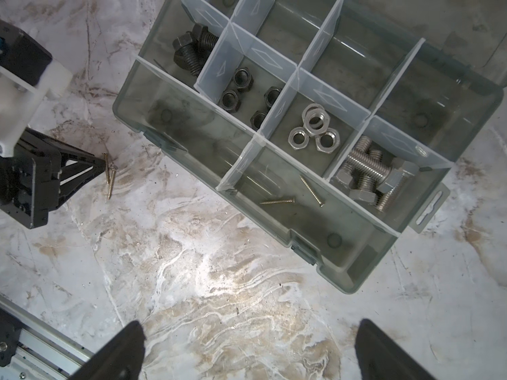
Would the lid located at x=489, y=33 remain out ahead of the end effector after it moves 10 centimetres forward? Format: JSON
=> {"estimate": true}
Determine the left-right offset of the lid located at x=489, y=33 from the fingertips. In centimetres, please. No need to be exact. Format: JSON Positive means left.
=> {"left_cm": -23}
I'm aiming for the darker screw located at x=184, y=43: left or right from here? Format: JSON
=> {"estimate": "left"}
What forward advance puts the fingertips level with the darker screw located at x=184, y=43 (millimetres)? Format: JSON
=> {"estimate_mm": 208}
